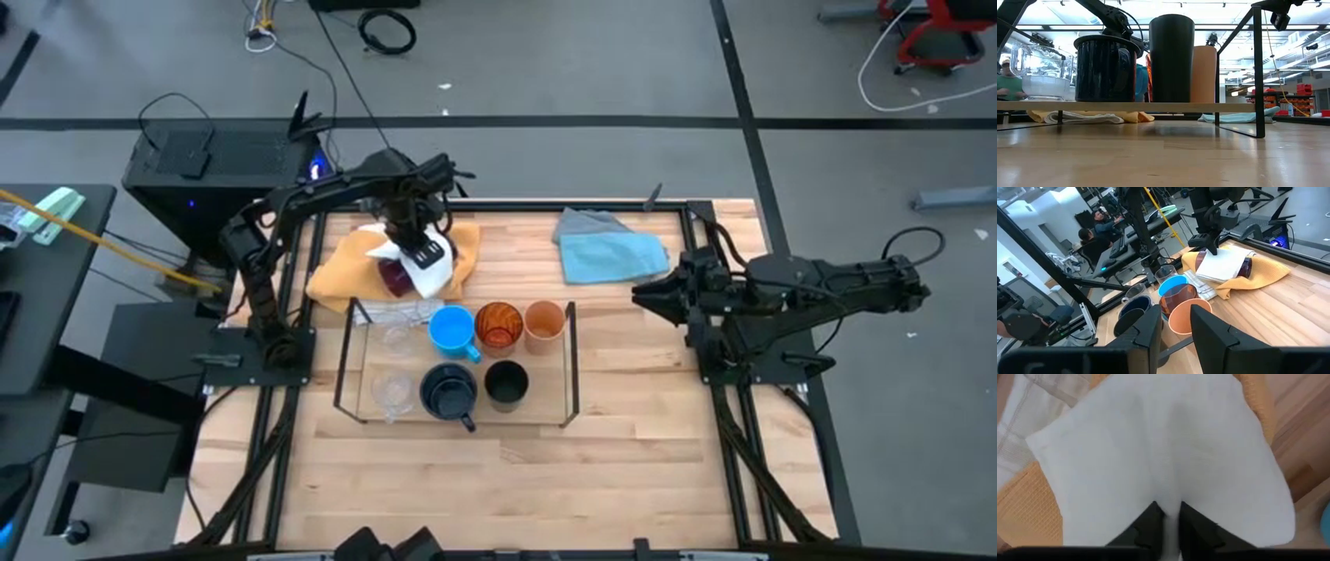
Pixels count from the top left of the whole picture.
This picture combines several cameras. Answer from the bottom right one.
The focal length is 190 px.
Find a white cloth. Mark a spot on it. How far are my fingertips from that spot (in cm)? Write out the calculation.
Where the fingertips would meet: pixel (1171, 512), depth ≈ 11.0 cm
White cloth: pixel (1158, 460), depth ≈ 10.9 cm
Forward = object depth − fingertip depth = 10.9 − 11.0 = -0.1 cm
Right of the fingertips ≈ -0.7 cm
Down from the fingertips ≈ -3.0 cm
Total distance = √(forward² + right² + down²) = √((-0.1)² + (-0.7)² + (-3.0)²) = 3.1 cm
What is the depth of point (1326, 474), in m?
0.219
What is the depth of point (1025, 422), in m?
0.152
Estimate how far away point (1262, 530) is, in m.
0.138
